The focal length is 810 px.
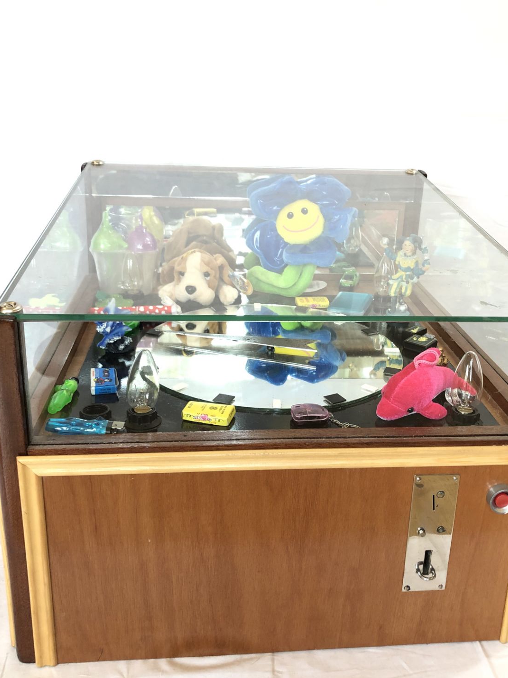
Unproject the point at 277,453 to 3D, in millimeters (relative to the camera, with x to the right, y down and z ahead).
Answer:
(34, 163, 1148)

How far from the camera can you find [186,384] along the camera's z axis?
1357mm

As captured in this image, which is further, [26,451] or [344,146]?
[344,146]

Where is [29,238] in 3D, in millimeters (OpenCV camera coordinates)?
(-561, -253, 2037)

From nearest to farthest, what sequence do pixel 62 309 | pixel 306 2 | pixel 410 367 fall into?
1. pixel 62 309
2. pixel 410 367
3. pixel 306 2

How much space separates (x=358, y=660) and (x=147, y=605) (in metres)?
0.34

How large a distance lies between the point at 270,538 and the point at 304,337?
412mm

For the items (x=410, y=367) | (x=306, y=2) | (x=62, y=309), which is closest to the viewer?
(x=62, y=309)

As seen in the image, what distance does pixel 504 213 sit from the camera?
2.11 m

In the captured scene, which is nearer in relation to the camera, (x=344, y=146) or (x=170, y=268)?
(x=170, y=268)

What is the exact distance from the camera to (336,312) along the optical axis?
44.0 inches

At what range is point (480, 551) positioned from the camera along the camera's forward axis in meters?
1.23

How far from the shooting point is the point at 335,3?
184cm

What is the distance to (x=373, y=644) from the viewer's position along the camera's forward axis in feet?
4.23

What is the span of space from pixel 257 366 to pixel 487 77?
1.02 m

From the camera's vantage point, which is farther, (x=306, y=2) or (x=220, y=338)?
(x=306, y=2)

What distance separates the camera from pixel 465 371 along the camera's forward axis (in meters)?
1.27

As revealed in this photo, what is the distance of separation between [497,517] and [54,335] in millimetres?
790

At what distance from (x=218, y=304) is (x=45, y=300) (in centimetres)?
24

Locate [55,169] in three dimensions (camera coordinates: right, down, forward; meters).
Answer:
(-0.48, -0.41, 1.97)

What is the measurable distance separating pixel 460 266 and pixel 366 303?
10.0 inches

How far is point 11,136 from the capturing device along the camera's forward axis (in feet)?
6.33

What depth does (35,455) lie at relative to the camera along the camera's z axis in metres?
1.13
